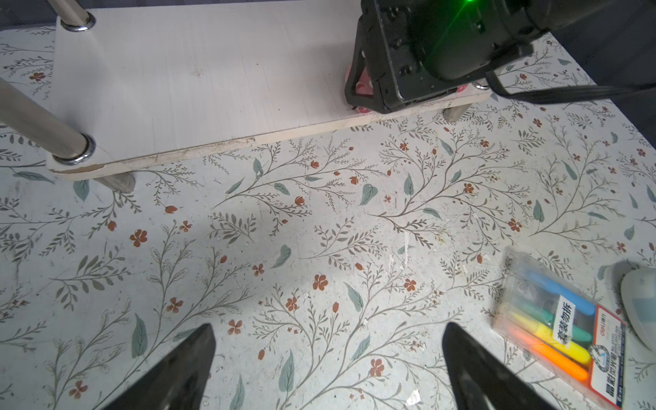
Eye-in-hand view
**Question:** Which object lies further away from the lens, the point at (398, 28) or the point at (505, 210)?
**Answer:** point at (505, 210)

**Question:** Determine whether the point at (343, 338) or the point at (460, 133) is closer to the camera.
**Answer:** point at (343, 338)

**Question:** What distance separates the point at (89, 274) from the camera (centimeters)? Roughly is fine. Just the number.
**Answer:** 23

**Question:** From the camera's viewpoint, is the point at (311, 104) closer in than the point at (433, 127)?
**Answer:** yes

